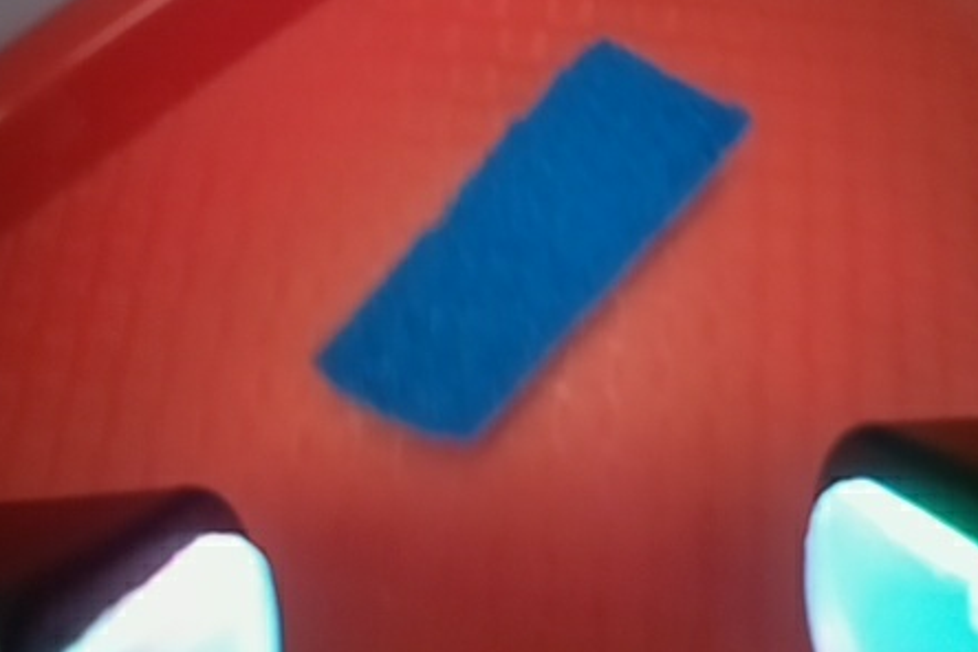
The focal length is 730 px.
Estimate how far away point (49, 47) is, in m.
0.12
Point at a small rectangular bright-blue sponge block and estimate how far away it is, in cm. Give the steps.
Position in the image: (534, 236)
Edge pixels: (381, 415), (674, 80)
Size in the image = sqrt((674 - 381)^2 + (415 - 80)^2) = 445 px
True size: about 7.2 cm
Depth = focal length * true size / size in the image = 730 * 7.2 / 445 = 11.8 cm
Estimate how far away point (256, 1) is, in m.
0.13
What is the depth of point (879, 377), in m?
0.13
